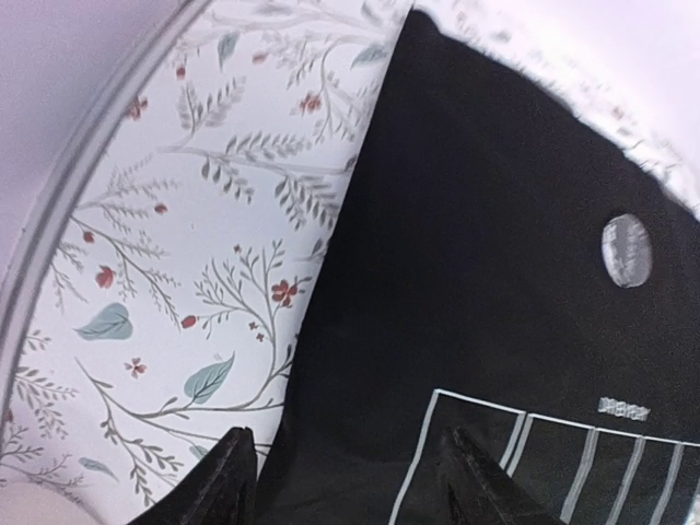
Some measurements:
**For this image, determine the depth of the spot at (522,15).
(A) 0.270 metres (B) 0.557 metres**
A

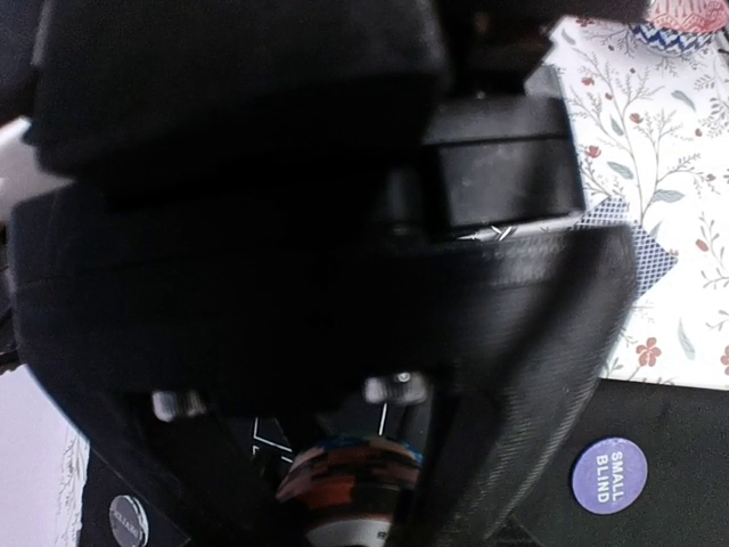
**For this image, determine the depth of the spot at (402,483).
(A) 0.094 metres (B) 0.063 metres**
B

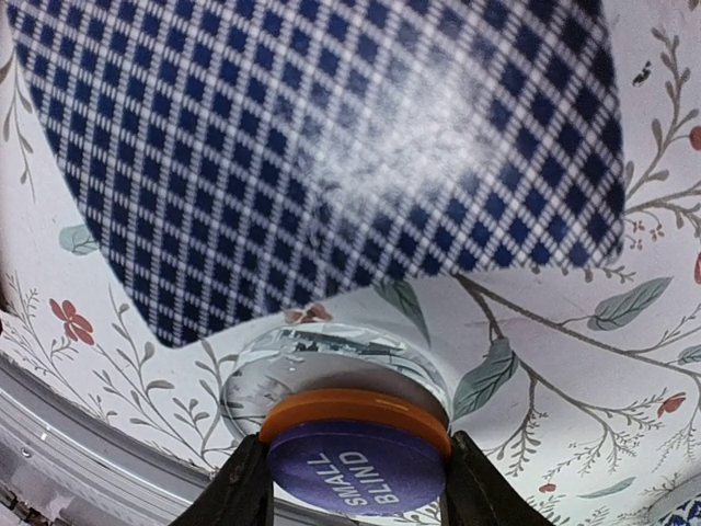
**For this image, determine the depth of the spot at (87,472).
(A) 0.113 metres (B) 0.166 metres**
B

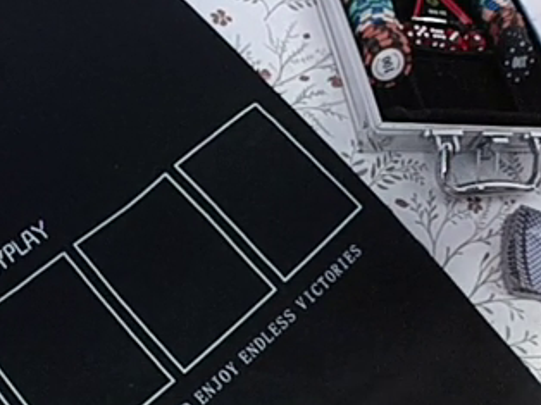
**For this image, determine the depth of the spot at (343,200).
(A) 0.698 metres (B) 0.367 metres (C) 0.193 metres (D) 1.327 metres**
B

